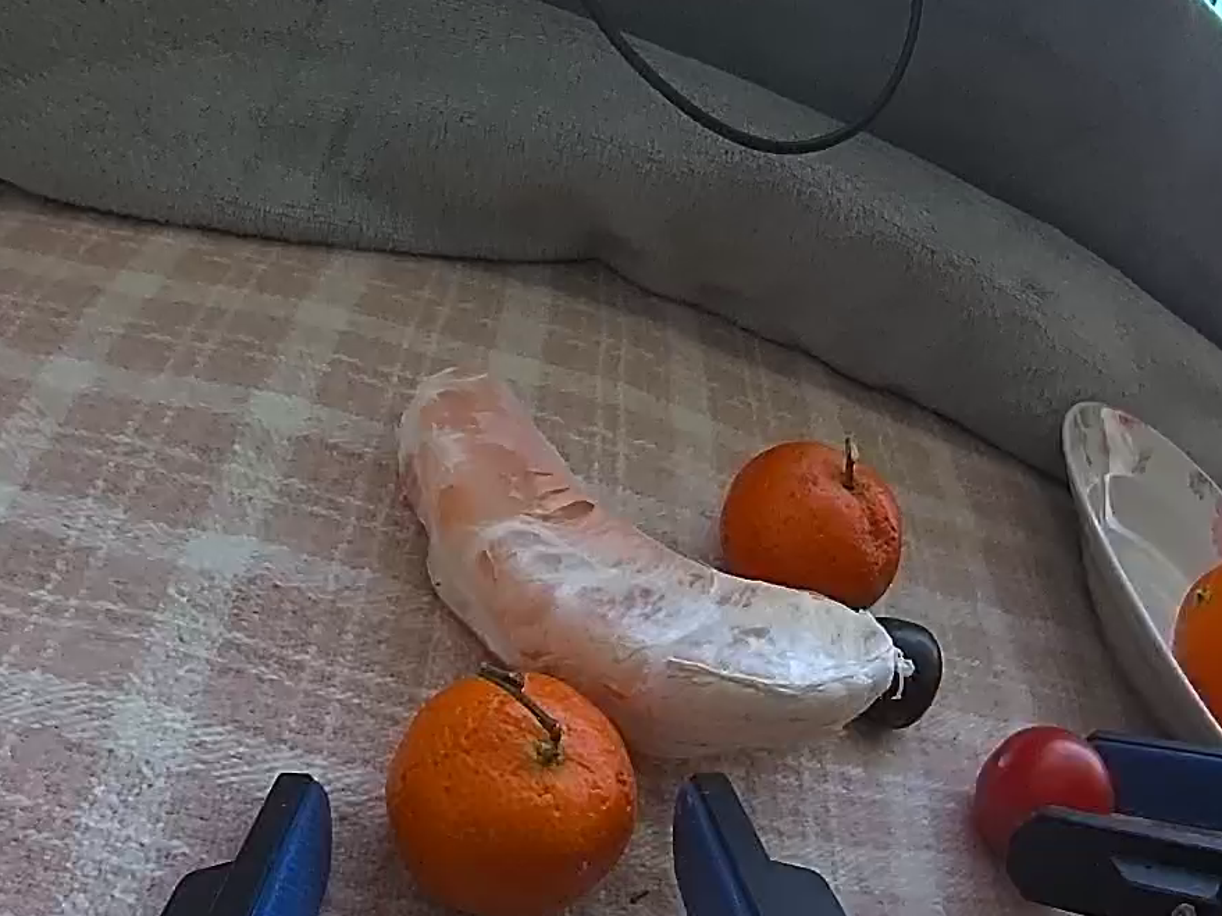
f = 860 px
Question: Say someone nudges the plate at x=1157, y=519 straight away from the middle of the picture. Would it slide right or left?
A. left B. right
Answer: B

Question: If the image is rotated 180 degrees, which side of the orange at x=508, y=776 does the peeled pomelo segment end up on: left or right?
A. right B. left
Answer: B

Question: If a detector's box for the orange at x=508, y=776 landed squarely on the peeled pomelo segment, is the box displaced to the left or right of where it belongs?
A. right B. left
Answer: A

